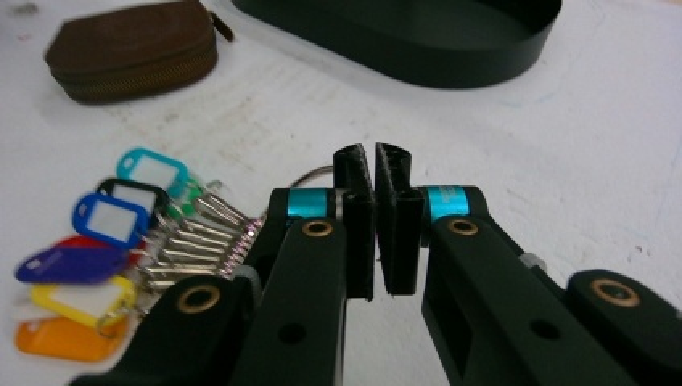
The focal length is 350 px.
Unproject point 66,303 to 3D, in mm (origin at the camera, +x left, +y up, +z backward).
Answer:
(112, -45, -142)

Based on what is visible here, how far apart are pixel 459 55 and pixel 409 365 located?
0.573 ft

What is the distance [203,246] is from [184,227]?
0.013 meters

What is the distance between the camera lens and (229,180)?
193mm

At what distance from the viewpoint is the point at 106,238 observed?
0.158 m

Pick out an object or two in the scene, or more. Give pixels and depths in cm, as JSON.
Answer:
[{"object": "tags", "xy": [87, 242], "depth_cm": 16.1}, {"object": "metal keys", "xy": [201, 234], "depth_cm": 16.5}]

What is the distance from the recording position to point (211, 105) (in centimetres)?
23.2

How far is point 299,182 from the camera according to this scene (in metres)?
0.191

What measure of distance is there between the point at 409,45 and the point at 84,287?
0.693 feet

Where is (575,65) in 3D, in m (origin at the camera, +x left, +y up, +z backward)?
(-0.166, 0.090, -0.245)

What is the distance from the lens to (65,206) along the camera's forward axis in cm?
18.7

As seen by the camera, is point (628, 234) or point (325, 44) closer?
point (628, 234)

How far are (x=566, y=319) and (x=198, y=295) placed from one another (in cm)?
6.0

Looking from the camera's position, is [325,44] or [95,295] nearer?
[95,295]

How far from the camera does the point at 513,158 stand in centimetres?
19.6

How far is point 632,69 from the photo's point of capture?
0.240 meters

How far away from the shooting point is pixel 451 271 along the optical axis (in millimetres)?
67
